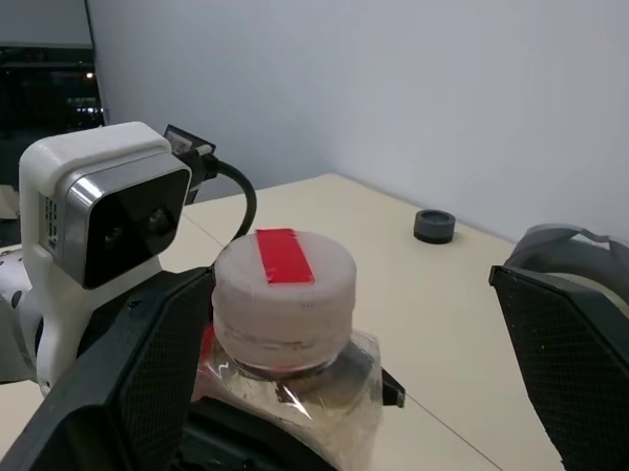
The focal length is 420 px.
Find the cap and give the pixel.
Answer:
(282, 285)

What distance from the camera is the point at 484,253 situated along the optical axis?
59.6cm

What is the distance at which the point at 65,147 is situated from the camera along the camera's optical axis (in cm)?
11.8

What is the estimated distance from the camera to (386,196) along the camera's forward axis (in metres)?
0.78

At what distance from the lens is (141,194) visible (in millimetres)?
124

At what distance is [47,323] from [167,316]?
0.303 ft

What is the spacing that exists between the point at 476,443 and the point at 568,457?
0.28 metres

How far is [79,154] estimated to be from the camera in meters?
0.12

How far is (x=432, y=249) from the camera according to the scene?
1.977 feet

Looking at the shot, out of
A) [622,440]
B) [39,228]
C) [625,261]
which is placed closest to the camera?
[622,440]

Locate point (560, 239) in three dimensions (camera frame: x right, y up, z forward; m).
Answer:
(0.282, -0.005, 0.473)

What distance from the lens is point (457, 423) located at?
0.33 metres

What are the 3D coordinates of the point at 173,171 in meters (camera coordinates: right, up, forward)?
(-0.044, 0.020, 0.130)

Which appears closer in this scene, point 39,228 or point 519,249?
point 39,228

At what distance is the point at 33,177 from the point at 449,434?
12.97 inches

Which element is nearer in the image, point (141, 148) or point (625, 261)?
point (141, 148)

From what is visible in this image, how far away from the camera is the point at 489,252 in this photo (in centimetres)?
59.9

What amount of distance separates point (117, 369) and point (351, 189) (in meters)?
0.76
